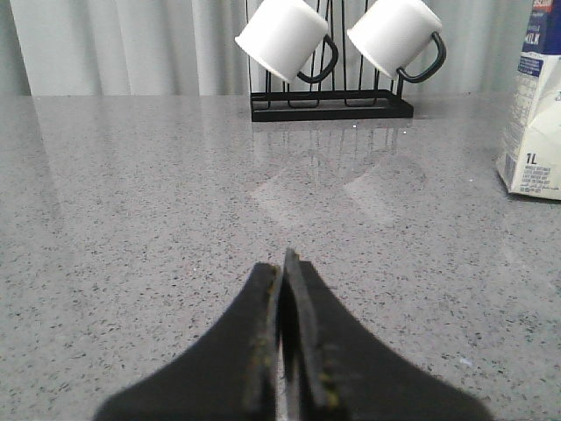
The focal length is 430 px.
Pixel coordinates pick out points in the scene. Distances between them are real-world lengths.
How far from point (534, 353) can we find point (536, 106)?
0.197m

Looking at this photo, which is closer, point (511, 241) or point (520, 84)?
point (511, 241)

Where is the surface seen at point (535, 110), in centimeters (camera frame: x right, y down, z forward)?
(18.9, -6.0, 32.3)

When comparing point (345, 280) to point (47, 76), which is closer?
point (345, 280)

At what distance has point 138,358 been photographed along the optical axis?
202mm

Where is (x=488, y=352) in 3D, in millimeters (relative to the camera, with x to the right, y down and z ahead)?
(97, 75, 203)

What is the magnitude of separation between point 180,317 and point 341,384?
18.0 cm

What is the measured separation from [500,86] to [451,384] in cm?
72.1

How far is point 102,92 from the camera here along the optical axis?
750mm

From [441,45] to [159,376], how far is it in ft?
1.797

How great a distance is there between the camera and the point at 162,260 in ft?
0.906

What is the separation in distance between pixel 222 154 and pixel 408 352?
1.018 feet

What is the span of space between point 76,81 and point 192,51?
0.203 metres

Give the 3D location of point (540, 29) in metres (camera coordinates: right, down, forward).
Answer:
(0.192, -0.120, 0.321)

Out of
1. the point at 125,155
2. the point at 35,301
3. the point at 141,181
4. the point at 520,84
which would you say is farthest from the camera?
the point at 125,155

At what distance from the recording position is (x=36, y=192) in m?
0.378

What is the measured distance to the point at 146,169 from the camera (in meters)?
0.426

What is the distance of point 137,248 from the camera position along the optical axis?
291 millimetres

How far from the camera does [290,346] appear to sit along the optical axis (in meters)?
0.098

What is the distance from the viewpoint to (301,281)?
0.344 feet

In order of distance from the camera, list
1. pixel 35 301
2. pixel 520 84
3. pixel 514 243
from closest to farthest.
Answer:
pixel 35 301, pixel 514 243, pixel 520 84

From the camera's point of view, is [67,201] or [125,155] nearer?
[67,201]

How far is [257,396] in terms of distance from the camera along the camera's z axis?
60 mm
